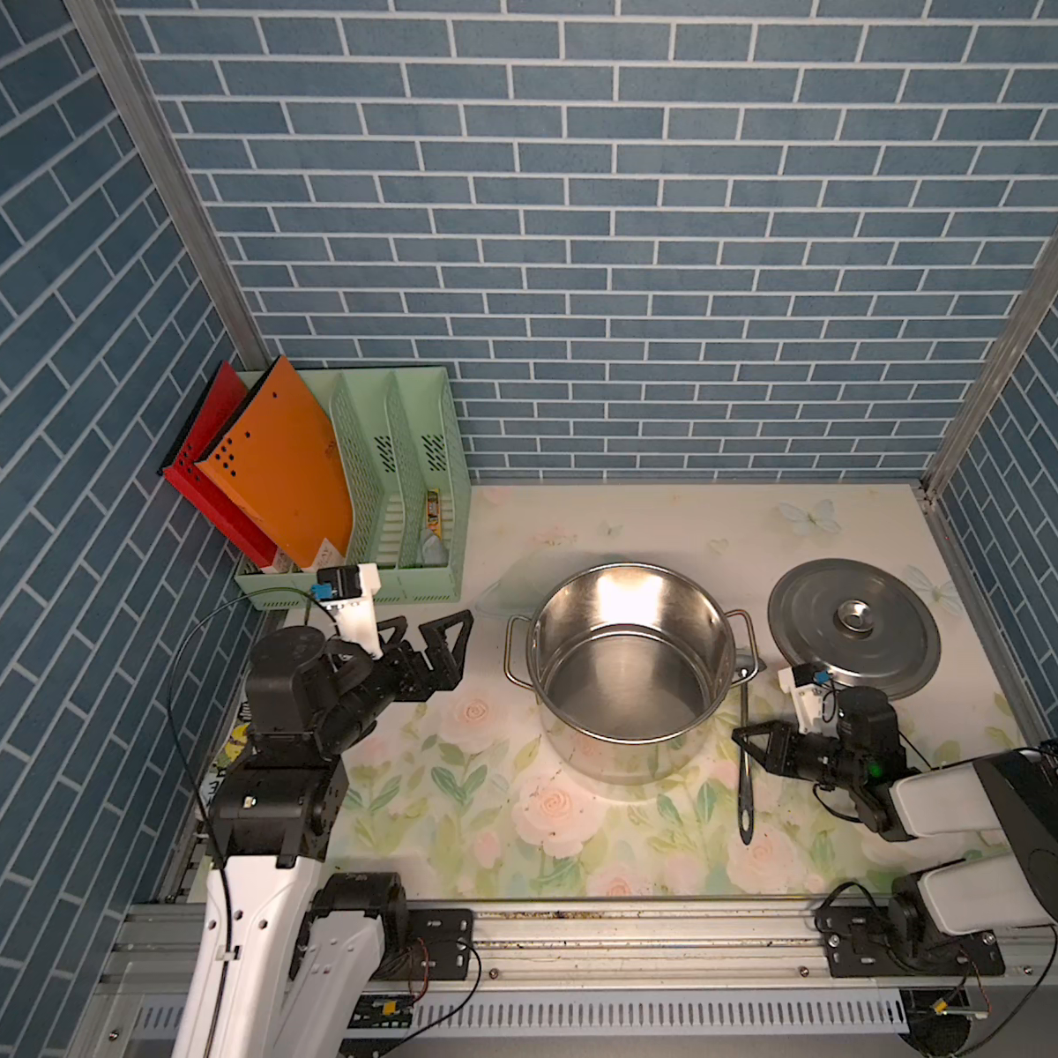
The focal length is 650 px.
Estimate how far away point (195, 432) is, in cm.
86.8
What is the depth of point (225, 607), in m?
0.971
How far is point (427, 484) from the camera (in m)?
1.188
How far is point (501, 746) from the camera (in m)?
0.903
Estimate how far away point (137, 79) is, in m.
0.750
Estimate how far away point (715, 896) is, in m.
0.789
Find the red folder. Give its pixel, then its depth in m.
(227, 391), 0.917 m
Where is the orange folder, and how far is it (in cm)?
(286, 472), 101.7 cm
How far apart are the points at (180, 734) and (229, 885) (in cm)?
51.7
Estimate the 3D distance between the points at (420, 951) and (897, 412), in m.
1.087
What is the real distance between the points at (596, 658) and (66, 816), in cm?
63.0
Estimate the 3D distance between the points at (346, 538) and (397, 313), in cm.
35.9
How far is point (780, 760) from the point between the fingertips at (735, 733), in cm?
11.0
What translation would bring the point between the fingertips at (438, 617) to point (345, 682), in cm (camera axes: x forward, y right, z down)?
-12.5, -5.2, 4.3
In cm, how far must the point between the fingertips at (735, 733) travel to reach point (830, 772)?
14.6
